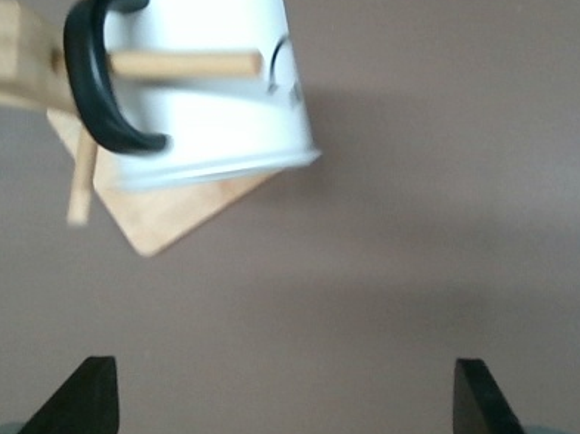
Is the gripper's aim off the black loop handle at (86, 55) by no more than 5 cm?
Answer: no
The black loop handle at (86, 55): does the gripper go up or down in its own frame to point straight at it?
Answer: up
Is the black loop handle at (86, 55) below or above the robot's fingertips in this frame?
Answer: above
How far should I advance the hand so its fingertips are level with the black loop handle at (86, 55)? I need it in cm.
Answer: around 4.1 cm
